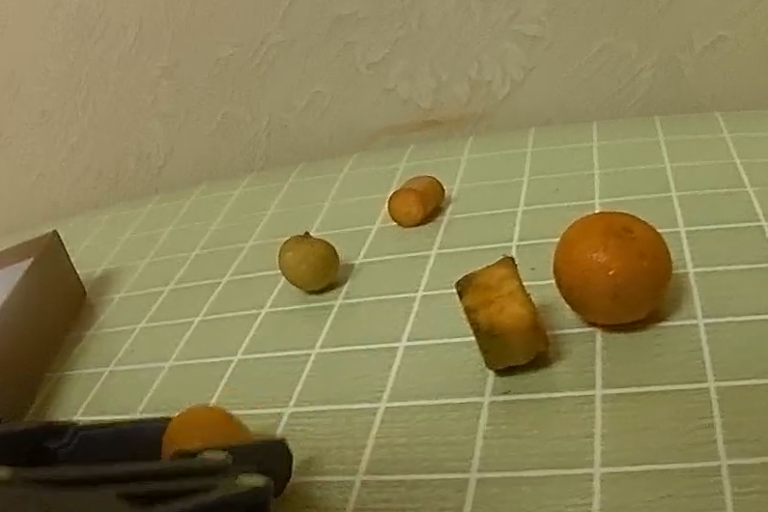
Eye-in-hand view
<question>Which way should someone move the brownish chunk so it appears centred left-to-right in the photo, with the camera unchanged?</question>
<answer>left</answer>
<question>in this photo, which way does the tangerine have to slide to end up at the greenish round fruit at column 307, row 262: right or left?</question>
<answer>left</answer>
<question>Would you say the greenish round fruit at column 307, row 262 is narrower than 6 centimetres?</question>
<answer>yes</answer>
